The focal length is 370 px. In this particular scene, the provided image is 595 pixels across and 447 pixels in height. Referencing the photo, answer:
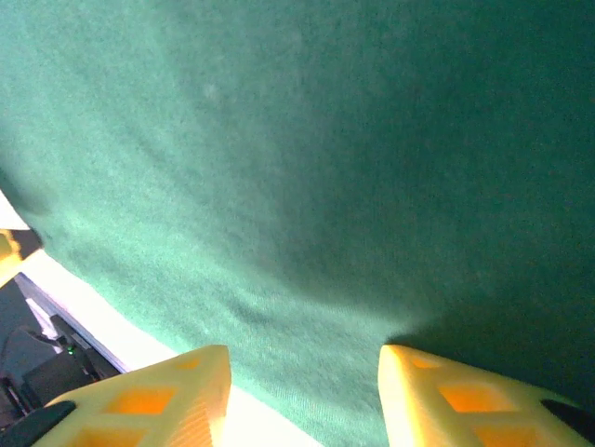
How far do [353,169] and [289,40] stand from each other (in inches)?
1.12

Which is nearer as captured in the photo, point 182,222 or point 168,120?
point 168,120

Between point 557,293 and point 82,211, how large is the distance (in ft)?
0.664

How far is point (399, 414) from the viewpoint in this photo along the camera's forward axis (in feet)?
0.255

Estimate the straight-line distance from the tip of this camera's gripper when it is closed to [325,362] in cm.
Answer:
2.2

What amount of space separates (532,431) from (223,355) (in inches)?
2.46

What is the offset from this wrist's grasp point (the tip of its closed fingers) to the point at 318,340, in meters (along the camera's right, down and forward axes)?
(0.004, -0.001, 0.016)

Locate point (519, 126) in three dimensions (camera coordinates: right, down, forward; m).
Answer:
(0.034, -0.015, 0.055)

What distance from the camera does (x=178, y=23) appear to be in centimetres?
8.6

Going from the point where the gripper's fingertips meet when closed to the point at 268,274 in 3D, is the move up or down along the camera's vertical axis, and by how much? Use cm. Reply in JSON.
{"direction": "up", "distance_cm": 2.1}

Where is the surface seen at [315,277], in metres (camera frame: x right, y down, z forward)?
(0.004, 0.013, 0.097)

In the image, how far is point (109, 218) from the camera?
16.9 centimetres

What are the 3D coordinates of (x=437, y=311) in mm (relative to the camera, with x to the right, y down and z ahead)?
(31, 19, 80)

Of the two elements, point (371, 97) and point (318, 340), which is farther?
point (318, 340)

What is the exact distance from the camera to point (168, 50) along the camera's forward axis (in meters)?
0.093

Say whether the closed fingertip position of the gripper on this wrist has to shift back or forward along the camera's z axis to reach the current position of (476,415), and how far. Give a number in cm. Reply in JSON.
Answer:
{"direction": "back", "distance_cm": 3.4}

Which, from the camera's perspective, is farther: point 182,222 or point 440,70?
point 182,222

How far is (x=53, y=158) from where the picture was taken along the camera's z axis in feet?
0.589

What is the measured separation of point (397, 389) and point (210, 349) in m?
0.043

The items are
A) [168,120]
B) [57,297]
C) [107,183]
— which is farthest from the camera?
[57,297]

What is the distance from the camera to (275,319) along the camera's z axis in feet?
0.387

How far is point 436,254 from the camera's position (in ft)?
0.244

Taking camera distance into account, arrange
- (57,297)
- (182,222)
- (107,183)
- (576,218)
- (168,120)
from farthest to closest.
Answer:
(57,297) → (107,183) → (182,222) → (168,120) → (576,218)

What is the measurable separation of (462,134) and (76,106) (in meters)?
0.143

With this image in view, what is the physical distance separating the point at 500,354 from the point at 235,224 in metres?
0.075

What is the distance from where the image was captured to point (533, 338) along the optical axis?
0.226ft

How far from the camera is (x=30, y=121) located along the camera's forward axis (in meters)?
0.175
